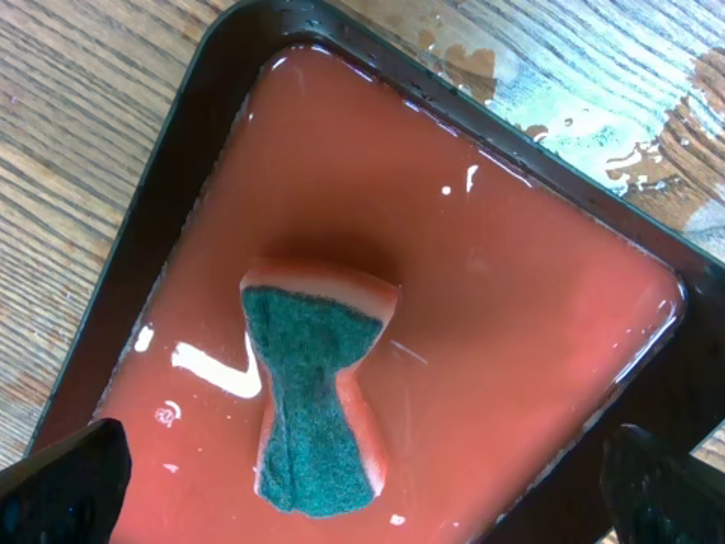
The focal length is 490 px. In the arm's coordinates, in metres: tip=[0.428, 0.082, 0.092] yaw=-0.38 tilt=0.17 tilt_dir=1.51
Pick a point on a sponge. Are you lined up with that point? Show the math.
Sponge: at (320, 307)
Spot straight below the gripper: (375, 314)
Error right in the image ≈ -0.018 m
Error up in the image ≈ 0.002 m
Image right, in the arm's axes = (cos(yaw), sin(yaw)) = (cos(-0.38), sin(-0.38)) = (0.929, -0.371)
Image up, in the arm's axes = (-sin(yaw), cos(yaw)) = (0.371, 0.929)
Move = error right · image right + error up · image up = -0.018 · (0.929, -0.371) + 0.002 · (0.371, 0.929) = (-0.016, 0.009) m
Goal = tip + move = (0.428, 0.082) + (-0.016, 0.009) = (0.412, 0.091) m
Distance to move = √((-0.016)² + 0.009²) = 0.018 m
Lined up (within 0.02 m)? 0.018 < 0.02, so yes
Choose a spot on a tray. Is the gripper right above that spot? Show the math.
Tray: at (700, 377)
Spot straight below the gripper: (375, 314)
Error right in the image ≈ 0.115 m
Error up in the image ≈ -0.025 m
Image right, in the arm's axes = (cos(yaw), sin(yaw)) = (cos(-0.38), sin(-0.38)) = (0.929, -0.371)
Image up, in the arm's axes = (-sin(yaw), cos(yaw)) = (0.371, 0.929)
Move = error right · image right + error up · image up = 0.115 · (0.929, -0.371) + (-0.025) · (0.371, 0.929) = (0.098, -0.066) m
Goal = tip + move = (0.428, 0.082) + (0.098, -0.066) = (0.526, 0.016) m
Distance to move = √(0.098² + (-0.066)²) = 0.118 m
Lined up (within 0.02 m)? 0.118 ≥ 0.02, so no
